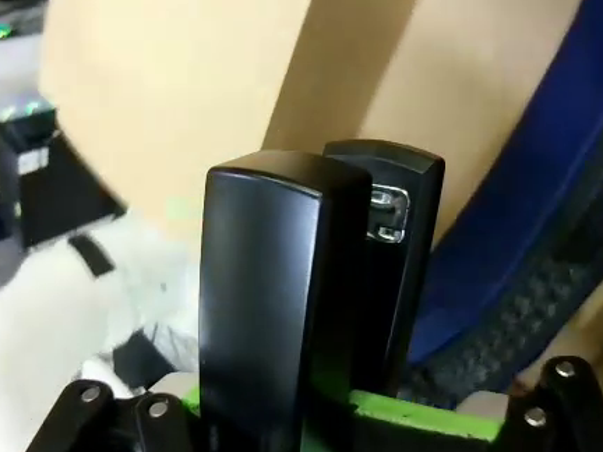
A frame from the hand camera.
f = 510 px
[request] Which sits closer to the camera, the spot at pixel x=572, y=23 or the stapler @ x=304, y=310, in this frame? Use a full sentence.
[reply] In the comparison between the spot at pixel x=572, y=23 and the stapler @ x=304, y=310, the closer to the camera is the stapler @ x=304, y=310.
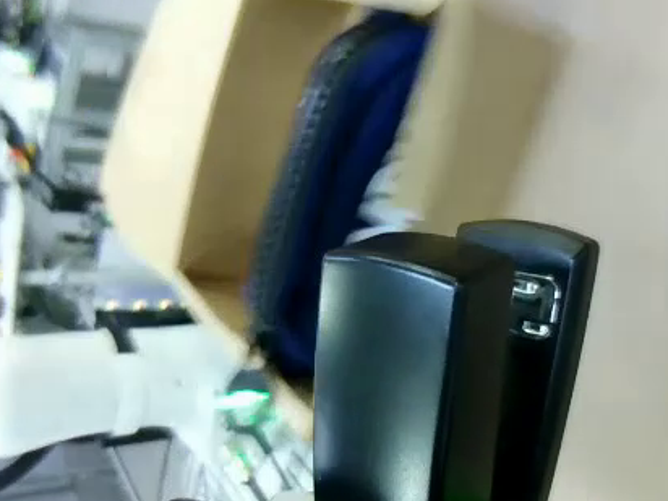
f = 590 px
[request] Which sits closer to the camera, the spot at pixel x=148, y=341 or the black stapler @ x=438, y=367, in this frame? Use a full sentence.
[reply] In the comparison between the spot at pixel x=148, y=341 and the black stapler @ x=438, y=367, the closer to the camera is the black stapler @ x=438, y=367.
